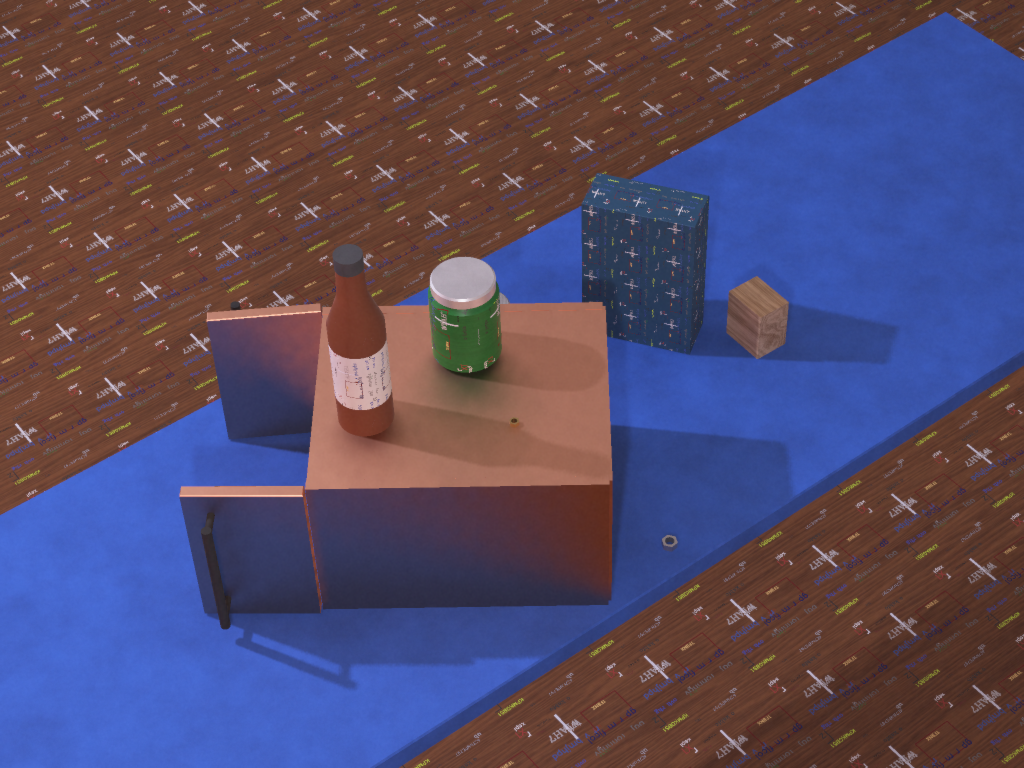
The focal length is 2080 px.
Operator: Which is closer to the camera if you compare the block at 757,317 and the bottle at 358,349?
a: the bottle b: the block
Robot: a
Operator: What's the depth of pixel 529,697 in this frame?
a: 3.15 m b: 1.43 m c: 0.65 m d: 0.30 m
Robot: a
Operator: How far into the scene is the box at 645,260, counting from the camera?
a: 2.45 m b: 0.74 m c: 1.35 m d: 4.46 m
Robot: a
